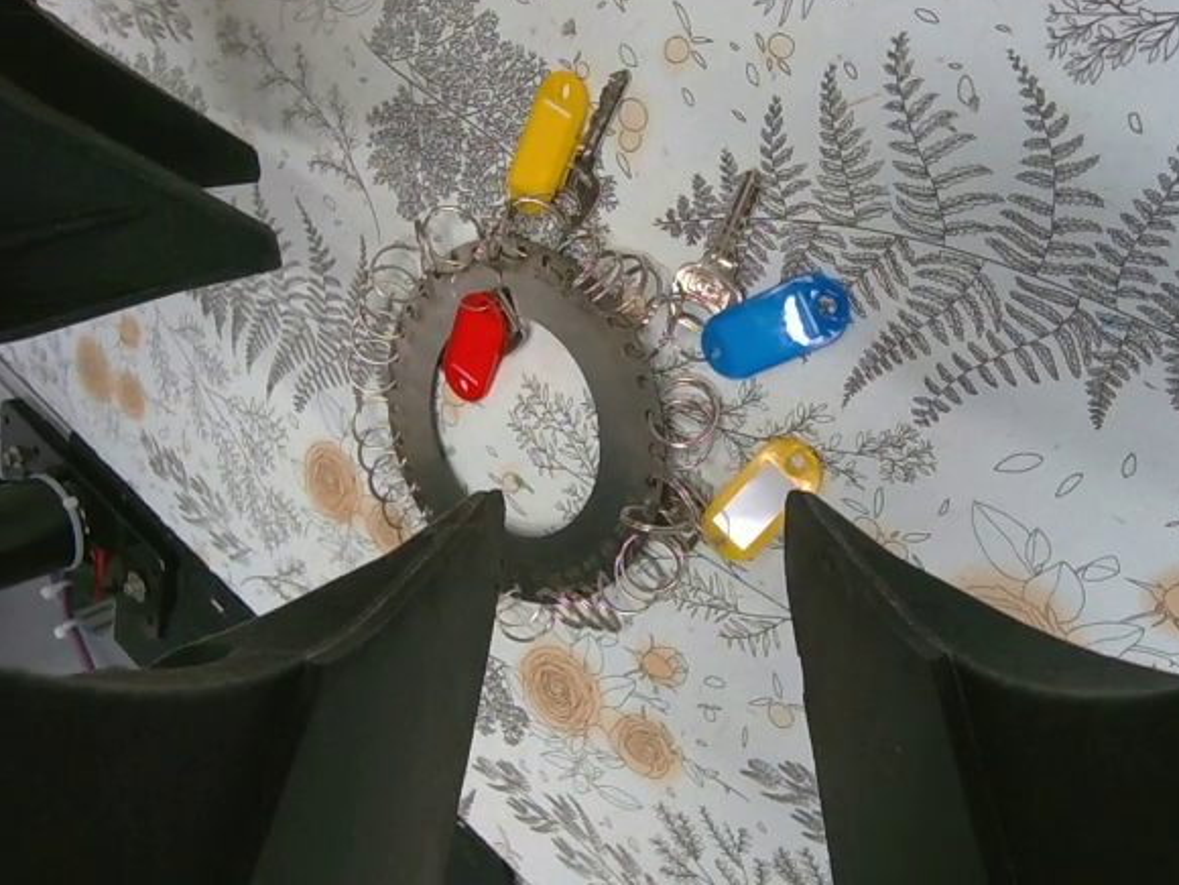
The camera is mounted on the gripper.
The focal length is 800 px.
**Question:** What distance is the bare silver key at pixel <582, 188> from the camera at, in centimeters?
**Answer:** 26.9 centimeters from the camera.

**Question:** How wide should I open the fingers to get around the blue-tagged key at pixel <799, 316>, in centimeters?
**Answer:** I'd put it at 2.1 centimeters.

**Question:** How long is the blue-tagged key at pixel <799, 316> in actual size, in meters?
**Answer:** It's about 0.048 meters long.

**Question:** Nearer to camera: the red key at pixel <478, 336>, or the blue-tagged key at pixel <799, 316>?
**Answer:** the blue-tagged key

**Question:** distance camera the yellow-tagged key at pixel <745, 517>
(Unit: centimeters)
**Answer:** The yellow-tagged key at pixel <745, 517> sits about 26.2 centimeters away.

